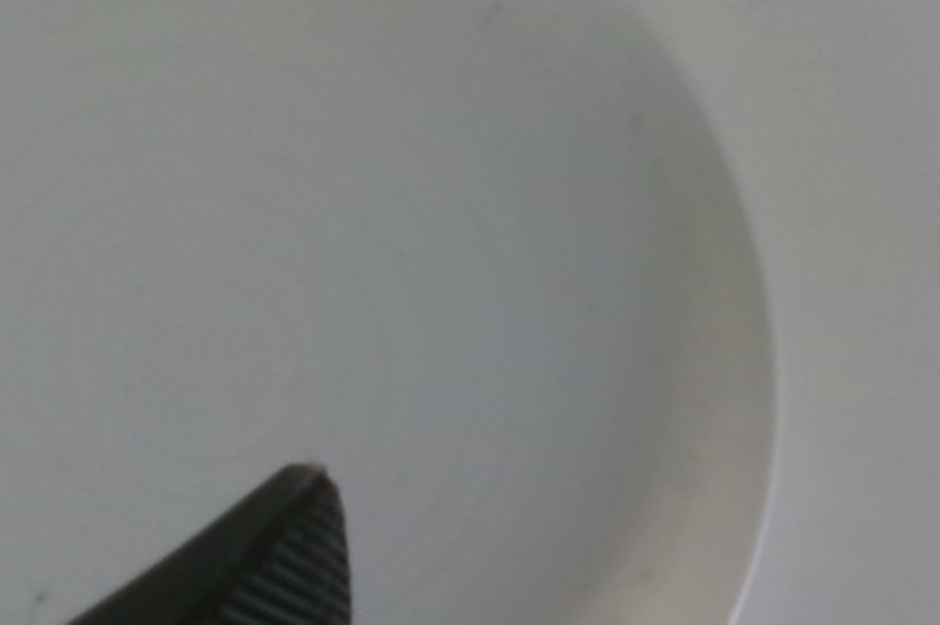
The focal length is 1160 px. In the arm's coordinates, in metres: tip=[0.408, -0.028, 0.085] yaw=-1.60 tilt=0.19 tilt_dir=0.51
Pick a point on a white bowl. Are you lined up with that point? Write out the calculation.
White bowl: at (271, 189)
Where the gripper would land: (719, 367)
Error right in the picture ≈ -0.072 m
Error up in the picture ≈ 0.025 m
Picture right, in the arm's axes = (cos(yaw), sin(yaw)) = (cos(-1.60), sin(-1.60)) = (-0.029, -1.000)
Picture up, in the arm's axes = (-sin(yaw), cos(yaw)) = (1.000, -0.029)
Move = error right × picture right + error up × picture up = -0.072 × (-0.029, -1.000) + 0.025 × (1.000, -0.029) = (0.027, 0.071) m
New position = tip + move = (0.408, -0.028) + (0.027, 0.071) = (0.435, 0.043) m
Length of the move = √(0.027² + 0.071²) = 0.076 m
Lined up (within 0.02 m)? 0.076 ≥ 0.02, so no
